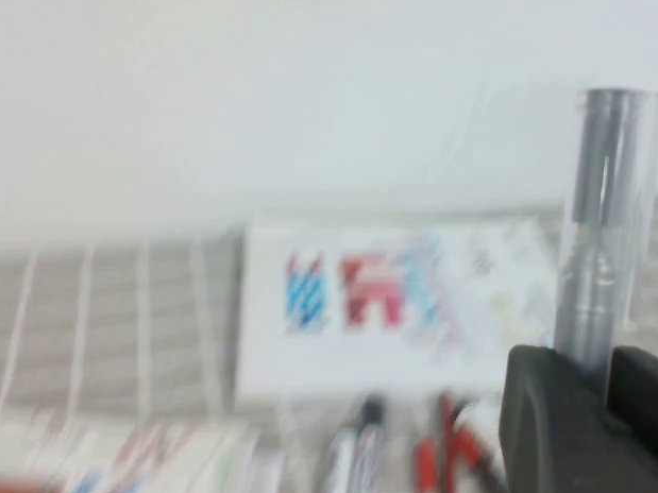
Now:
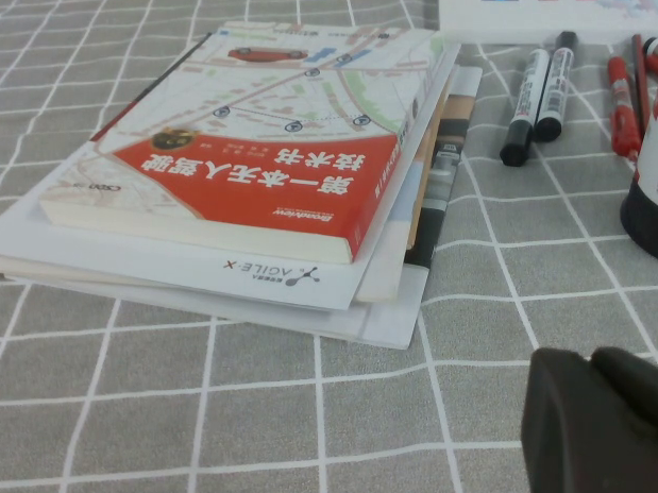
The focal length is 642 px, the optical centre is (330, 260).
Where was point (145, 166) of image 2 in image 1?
out of view
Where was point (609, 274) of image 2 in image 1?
out of view
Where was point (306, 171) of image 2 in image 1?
out of view
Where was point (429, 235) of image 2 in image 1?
out of view
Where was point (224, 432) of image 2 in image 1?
out of view
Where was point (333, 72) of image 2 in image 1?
out of view
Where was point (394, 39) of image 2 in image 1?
[174, 457]
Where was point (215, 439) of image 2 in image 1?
out of view
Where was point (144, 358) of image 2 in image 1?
out of view
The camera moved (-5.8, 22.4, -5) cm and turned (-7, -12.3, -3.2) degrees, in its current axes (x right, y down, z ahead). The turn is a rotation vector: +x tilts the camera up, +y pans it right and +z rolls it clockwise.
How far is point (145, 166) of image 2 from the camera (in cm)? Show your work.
Same point in image 1: out of view, so can't triangulate
Depth ≈ 36.3 cm
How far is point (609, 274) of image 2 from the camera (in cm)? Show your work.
Same point in image 1: out of view, so can't triangulate
Depth ≈ 31.7 cm
